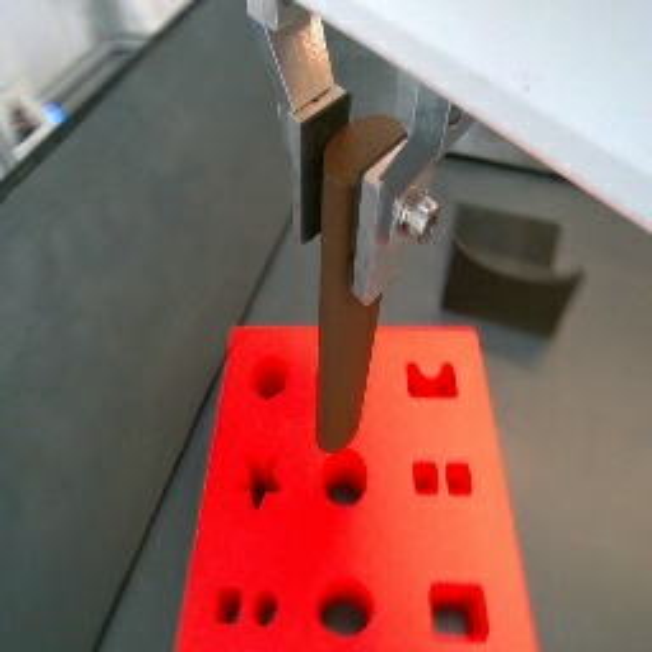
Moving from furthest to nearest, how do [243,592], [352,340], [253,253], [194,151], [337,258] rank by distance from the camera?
[253,253], [194,151], [243,592], [352,340], [337,258]

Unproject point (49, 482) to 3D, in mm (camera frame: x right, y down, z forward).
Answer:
(-202, 87, 297)

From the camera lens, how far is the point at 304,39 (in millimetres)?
118

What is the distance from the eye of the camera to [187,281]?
40.7 cm

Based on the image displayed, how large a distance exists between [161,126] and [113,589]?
0.333 meters

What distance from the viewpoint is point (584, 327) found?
1.404ft

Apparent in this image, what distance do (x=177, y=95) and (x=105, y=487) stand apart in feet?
1.027

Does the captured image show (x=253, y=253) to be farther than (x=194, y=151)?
Yes

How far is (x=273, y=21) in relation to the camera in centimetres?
11.1

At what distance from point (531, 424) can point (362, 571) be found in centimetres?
20.7

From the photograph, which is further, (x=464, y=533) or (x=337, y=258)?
(x=464, y=533)

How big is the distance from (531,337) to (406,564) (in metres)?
0.252

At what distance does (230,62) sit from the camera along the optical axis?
1.646 ft

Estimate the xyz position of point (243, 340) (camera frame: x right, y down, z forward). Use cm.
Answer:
(-7.1, 0.8, 37.7)

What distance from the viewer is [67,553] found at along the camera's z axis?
0.975 feet

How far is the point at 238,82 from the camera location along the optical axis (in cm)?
50.4

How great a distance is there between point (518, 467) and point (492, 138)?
0.370 m

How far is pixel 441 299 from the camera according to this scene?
44.1 centimetres

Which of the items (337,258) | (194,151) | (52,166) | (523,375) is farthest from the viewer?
(194,151)

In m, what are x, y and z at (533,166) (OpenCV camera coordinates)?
(0.301, -0.171, 0.554)

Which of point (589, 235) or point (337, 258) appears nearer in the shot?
point (337, 258)

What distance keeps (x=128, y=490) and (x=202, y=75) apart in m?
0.353

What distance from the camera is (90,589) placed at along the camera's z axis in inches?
11.94
